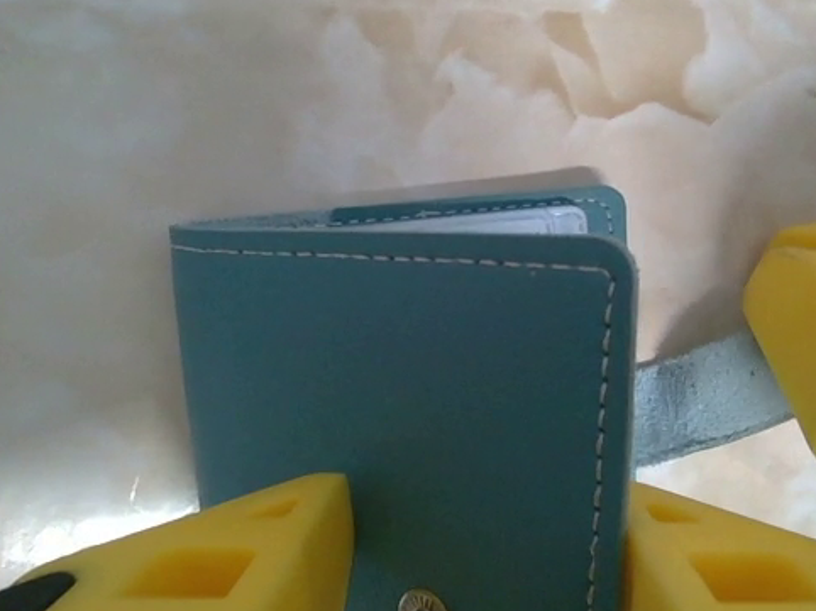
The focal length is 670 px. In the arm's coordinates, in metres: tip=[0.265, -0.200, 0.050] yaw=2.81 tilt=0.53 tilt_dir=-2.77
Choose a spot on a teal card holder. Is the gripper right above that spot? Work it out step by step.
Teal card holder: at (447, 369)
Spot straight below the gripper: (473, 509)
Error right in the picture ≈ -0.008 m
Error up in the picture ≈ 0.024 m
Picture right, in the arm's axes = (cos(yaw), sin(yaw)) = (cos(2.81), sin(2.81)) = (-0.946, 0.326)
Picture up, in the arm's axes = (-sin(yaw), cos(yaw)) = (-0.326, -0.946)
Move = error right * picture right + error up * picture up = -0.008 * (-0.946, 0.326) + 0.024 * (-0.326, -0.946) = (0.000, -0.025) m
Goal = tip + move = (0.265, -0.200) + (0.000, -0.025) = (0.265, -0.225) m
Length of the move = sqrt(0.000^2 + (-0.025)^2) = 0.025 m
Lined up (within 0.02 m)? 0.025 >= 0.02, so no
